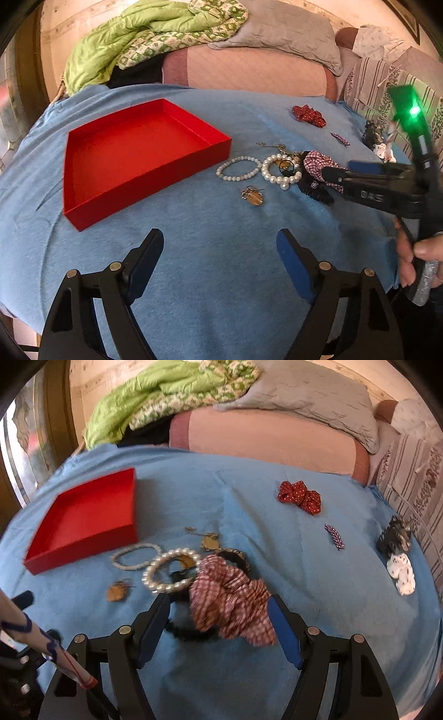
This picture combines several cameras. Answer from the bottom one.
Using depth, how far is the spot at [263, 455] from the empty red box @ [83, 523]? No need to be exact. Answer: 22 in
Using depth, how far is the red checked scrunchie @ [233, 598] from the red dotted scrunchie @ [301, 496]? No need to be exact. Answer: 10 in
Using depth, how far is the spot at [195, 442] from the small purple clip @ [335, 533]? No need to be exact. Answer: 21 in
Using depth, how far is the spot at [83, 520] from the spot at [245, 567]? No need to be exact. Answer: 13 in
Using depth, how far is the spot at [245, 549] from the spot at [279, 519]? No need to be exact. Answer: 4 in
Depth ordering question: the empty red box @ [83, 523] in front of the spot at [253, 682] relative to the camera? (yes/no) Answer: no
